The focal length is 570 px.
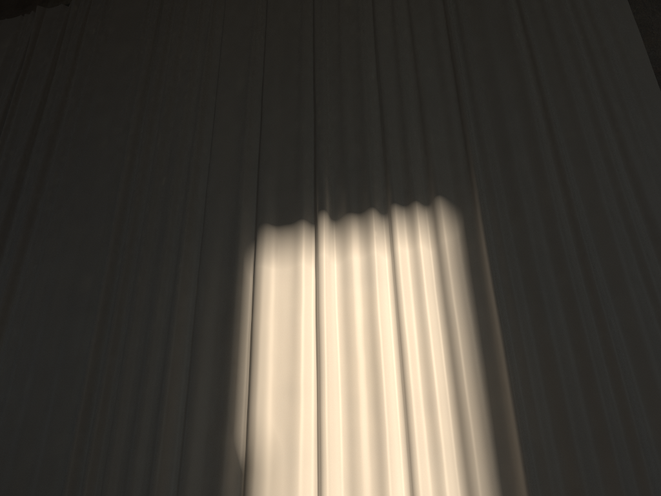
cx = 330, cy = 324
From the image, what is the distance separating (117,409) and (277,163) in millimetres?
2717

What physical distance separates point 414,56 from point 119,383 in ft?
13.8

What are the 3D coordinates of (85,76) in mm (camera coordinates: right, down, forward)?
(-2989, -3027, 6922)

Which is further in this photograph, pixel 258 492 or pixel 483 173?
pixel 483 173

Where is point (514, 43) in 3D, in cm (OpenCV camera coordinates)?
(174, -265, 536)

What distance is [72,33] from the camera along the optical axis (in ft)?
23.9

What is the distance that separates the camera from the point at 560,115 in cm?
496

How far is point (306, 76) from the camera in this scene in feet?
19.4

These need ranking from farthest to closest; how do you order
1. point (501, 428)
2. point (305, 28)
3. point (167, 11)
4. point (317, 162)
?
point (167, 11), point (305, 28), point (317, 162), point (501, 428)

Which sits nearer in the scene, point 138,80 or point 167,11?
point 138,80

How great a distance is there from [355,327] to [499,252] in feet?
4.27

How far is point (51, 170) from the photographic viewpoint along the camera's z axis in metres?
6.34

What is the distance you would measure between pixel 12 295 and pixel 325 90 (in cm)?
374

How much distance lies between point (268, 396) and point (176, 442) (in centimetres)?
86

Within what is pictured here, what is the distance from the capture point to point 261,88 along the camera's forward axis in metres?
6.08

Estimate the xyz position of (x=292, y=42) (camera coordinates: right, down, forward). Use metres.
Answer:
(-0.42, -3.08, 6.20)

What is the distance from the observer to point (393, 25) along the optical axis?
589 cm

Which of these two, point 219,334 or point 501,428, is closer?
point 501,428

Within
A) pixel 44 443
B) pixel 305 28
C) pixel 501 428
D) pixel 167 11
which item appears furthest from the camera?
pixel 167 11

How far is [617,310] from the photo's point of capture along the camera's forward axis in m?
4.12

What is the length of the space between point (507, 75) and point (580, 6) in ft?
3.33

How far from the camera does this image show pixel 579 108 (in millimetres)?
4882

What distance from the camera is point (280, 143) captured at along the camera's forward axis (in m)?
5.62
